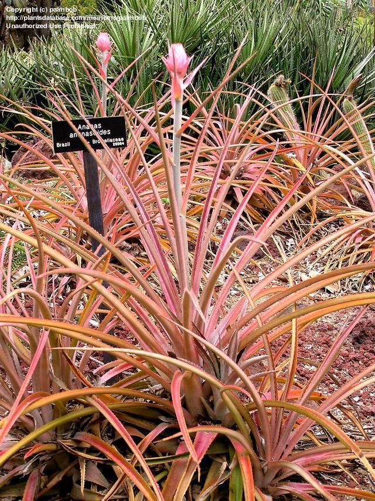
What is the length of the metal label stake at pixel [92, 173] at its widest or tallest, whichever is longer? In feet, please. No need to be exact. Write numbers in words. two feet
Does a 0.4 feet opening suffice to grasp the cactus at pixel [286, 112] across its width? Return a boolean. true
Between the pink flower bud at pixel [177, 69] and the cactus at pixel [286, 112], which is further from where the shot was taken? the cactus
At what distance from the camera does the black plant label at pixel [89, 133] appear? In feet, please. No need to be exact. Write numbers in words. five feet
